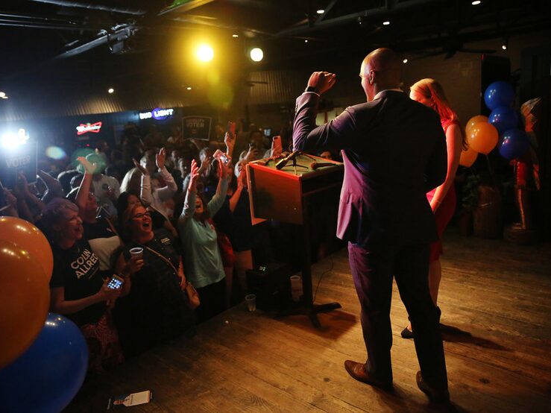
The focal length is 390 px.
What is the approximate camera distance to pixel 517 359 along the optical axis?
2.43m

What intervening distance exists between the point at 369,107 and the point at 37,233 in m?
1.65

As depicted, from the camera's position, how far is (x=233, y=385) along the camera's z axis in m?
2.39

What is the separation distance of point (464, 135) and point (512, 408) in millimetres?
1638

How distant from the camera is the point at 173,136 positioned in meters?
9.00

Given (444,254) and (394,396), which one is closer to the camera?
(394,396)

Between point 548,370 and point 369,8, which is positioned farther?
point 369,8

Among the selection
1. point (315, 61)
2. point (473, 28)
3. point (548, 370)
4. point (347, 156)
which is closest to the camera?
point (347, 156)

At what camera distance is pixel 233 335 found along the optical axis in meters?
2.99

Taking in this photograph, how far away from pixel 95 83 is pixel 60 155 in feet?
8.99

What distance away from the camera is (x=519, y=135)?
4472 mm

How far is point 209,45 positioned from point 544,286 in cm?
566

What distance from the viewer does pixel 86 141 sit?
11497mm

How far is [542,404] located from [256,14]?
695cm

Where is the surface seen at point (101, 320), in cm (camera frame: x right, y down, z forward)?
(-115, 75, 257)

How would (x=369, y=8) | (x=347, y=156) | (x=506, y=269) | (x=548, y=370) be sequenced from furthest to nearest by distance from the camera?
1. (x=369, y=8)
2. (x=506, y=269)
3. (x=548, y=370)
4. (x=347, y=156)

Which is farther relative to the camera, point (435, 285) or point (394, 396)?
point (435, 285)

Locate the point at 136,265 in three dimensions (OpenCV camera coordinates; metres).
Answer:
(-0.89, 0.38, 2.50)

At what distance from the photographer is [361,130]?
1780 mm

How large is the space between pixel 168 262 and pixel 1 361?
1.59m

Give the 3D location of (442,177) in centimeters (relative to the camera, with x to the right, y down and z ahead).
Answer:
(88, -16, 208)

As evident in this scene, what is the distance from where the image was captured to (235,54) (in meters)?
8.02

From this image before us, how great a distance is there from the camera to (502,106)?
4816 millimetres
